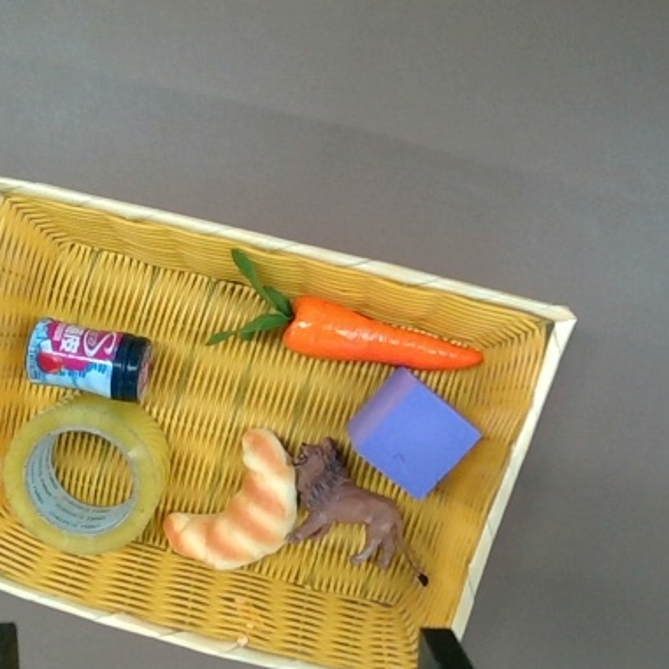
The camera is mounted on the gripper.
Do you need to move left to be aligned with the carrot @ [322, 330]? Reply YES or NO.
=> NO
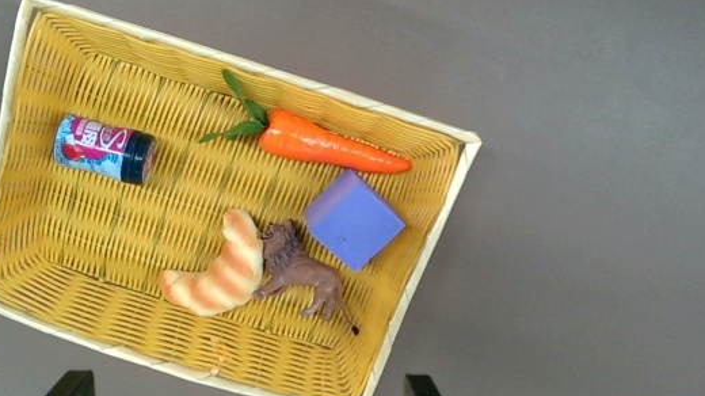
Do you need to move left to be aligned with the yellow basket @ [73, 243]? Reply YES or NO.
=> YES
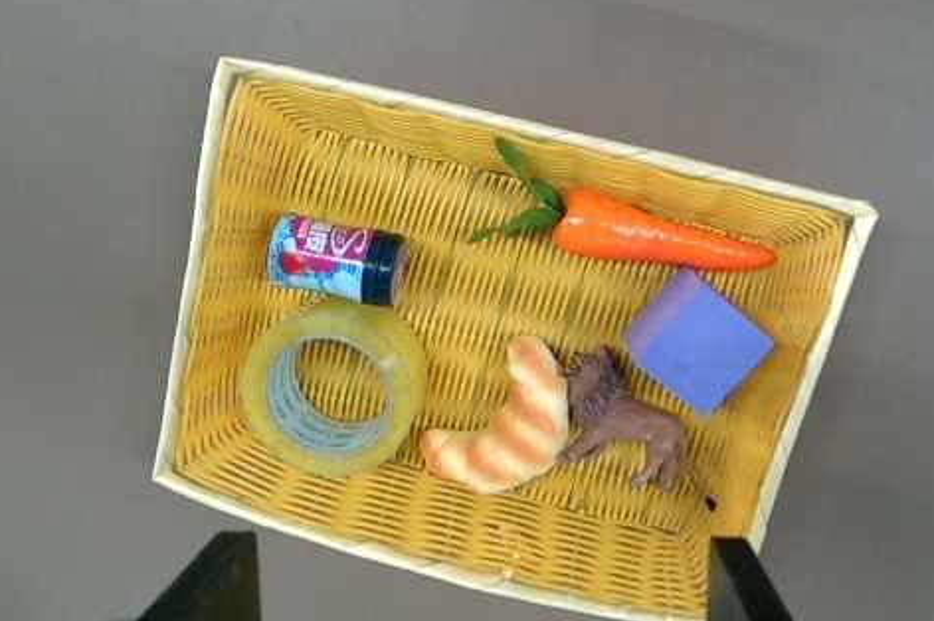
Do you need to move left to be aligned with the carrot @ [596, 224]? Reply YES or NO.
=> NO
